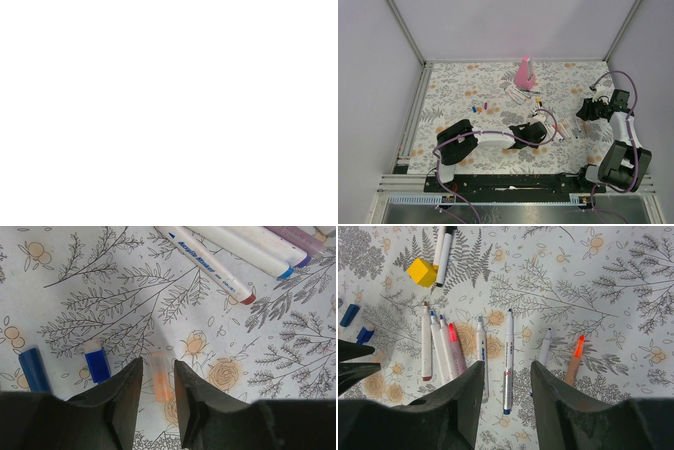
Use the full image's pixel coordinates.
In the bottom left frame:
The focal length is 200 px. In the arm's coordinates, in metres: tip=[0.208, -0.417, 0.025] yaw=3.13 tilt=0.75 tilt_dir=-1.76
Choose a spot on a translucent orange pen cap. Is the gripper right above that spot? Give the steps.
Translucent orange pen cap: pixel (160, 376)
Going straight down, the gripper lands at: (154, 361)
Gap right in the picture: about 0.005 m
Gap up in the picture: about -0.013 m
Picture right, in the arm's axes = (cos(yaw), sin(yaw)) = (cos(3.13), sin(3.13)) = (-1.000, 0.012)
Picture up, in the arm's axes = (-sin(yaw), cos(yaw)) = (-0.012, -1.000)
Move = gap right * picture right + gap up * picture up = 0.005 * (-1.000, 0.012) + (-0.013) * (-0.012, -1.000) = (-0.005, 0.013) m
New position = tip + move = (0.208, -0.417) + (-0.005, 0.013) = (0.203, -0.404) m
Length of the move = sqrt((-0.005)^2 + 0.013^2) = 0.014 m
Lined up (within 0.02 m)? 0.014 < 0.02, so yes
